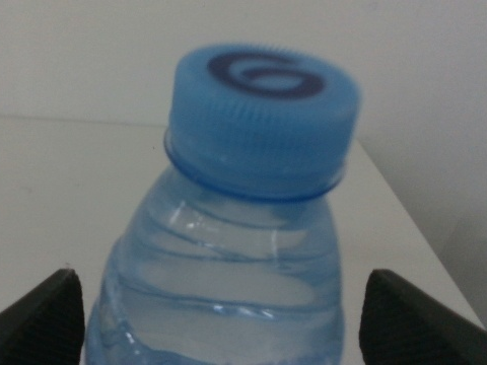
am I lined up on the bottle to within 1.4 inches
Return a boolean. false
Compute the displacement from the fingertips to the blue cap in the end-effector frame. right 1.8 inches, up 0.1 inches, forward 10.5 inches
remaining gripper advance to the bottle? 4.3 inches
